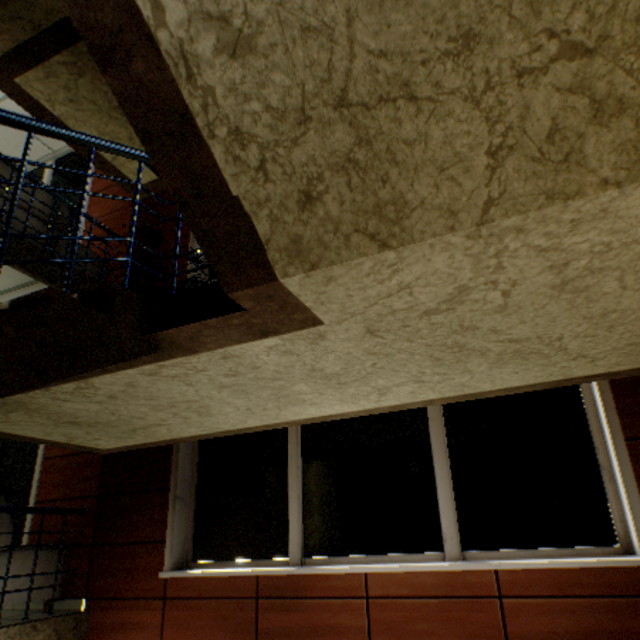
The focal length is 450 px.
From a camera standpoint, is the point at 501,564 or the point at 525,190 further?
the point at 501,564

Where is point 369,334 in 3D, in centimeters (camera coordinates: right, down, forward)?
(26, 8, 238)

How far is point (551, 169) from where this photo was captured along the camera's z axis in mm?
1448

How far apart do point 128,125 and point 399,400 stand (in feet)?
14.6

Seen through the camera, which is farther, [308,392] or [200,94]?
[308,392]

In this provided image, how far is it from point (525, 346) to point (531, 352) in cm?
12

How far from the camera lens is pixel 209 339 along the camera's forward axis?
238 cm

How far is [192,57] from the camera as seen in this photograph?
1503mm

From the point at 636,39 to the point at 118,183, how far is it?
626cm

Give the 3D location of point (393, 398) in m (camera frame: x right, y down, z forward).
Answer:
(0.58, 0.62, 3.49)

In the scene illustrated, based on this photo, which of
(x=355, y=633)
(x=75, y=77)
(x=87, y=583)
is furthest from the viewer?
(x=75, y=77)

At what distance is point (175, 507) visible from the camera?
4.41 metres

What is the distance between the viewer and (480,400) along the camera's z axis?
377 centimetres

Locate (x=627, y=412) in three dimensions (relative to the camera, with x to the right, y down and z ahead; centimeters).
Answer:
(223, 67, 314)

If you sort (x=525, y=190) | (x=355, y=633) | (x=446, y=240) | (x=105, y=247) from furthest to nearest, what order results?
(x=105, y=247) → (x=355, y=633) → (x=446, y=240) → (x=525, y=190)

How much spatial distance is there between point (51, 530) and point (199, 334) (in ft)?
13.9

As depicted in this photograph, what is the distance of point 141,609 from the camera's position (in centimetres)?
414

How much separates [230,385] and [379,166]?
195 cm

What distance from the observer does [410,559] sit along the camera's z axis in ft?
11.4

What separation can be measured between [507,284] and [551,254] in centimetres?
24

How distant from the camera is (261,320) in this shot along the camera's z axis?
2.19 m

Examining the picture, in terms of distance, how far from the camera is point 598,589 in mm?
2792

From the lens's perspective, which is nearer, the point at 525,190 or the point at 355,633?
the point at 525,190
